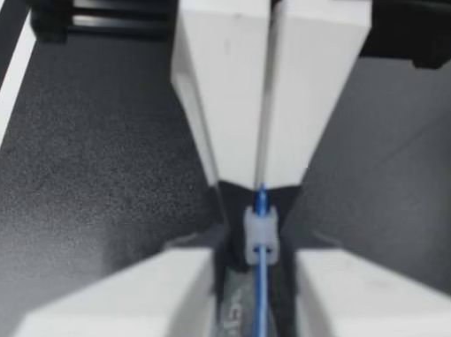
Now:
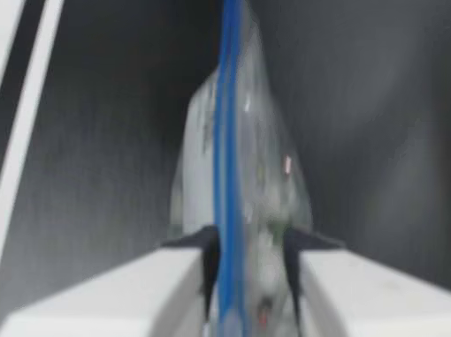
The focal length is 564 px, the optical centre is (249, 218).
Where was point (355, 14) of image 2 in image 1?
[375, 171]
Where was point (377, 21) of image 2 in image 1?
[402, 182]
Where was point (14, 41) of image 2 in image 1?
out of view
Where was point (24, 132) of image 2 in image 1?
out of view
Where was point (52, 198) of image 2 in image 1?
out of view
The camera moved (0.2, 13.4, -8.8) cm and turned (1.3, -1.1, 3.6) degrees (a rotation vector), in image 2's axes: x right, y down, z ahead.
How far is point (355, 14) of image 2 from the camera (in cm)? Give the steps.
In image 1: (375, 171)
Lens distortion: small
Without the rotation = (375, 171) rotated by (-1.3, 1.1, -3.6) degrees = (383, 176)
Disparity in y = 176 - 14 = 162 px
Pixels from centre = 176 - 218 = -42 px
Depth = (focal length × move down - pixels from centre × move ahead) / disparity = (564 × 13.4 - (-42) × (-8.8)) / 162 = (7557.6 - 369.6) / 162 = 7188 / 162 = 44.4 cm
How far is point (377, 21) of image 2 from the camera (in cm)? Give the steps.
In image 1: (402, 182)
Lens distortion: small
Without the rotation = (402, 182) rotated by (-1.3, 1.1, -3.6) degrees = (411, 185)
Disparity in y = 185 - 21 = 164 px
Pixels from centre = 185 - 218 = -33 px
Depth = (focal length × move down - pixels from centre × move ahead) / disparity = (564 × 13.4 - (-33) × (-8.8)) / 164 = (7557.6 - 290.4) / 164 = 7267.2 / 164 = 44.3 cm
